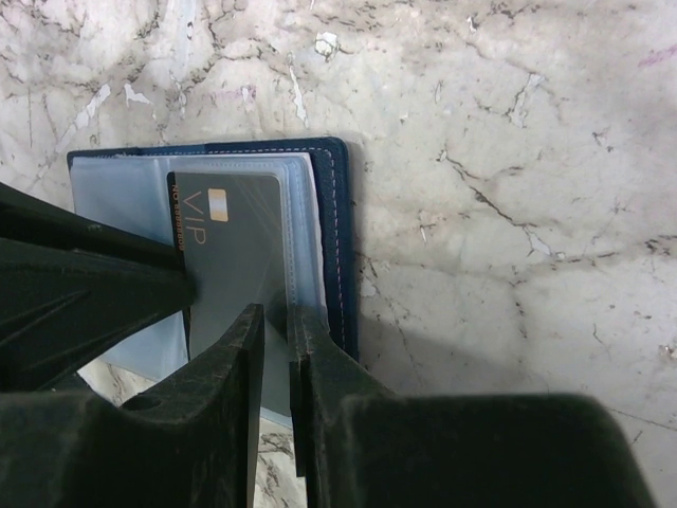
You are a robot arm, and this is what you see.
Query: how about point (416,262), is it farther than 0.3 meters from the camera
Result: no
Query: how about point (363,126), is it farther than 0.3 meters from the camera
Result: no
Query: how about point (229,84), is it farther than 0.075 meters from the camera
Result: yes
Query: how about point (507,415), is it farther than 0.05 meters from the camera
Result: no
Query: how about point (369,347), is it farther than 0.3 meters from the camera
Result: no
